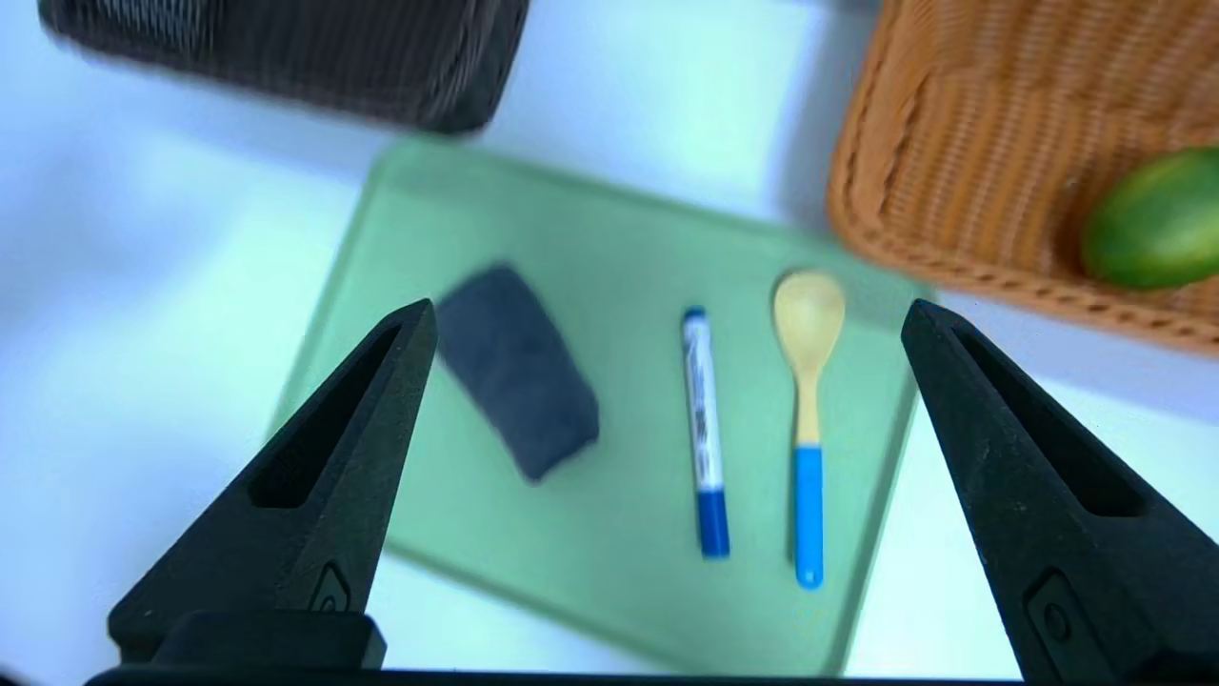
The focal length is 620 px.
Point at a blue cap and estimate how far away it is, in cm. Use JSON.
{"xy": [714, 525], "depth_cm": 35.2}
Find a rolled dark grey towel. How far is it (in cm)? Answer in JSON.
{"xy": [519, 366], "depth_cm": 35.2}
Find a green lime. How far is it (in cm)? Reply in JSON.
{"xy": [1154, 232], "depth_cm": 31.0}
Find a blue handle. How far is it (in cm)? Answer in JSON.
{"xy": [809, 509], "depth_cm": 34.4}
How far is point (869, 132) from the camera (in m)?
0.323
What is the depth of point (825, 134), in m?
0.403
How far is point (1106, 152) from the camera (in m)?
0.368
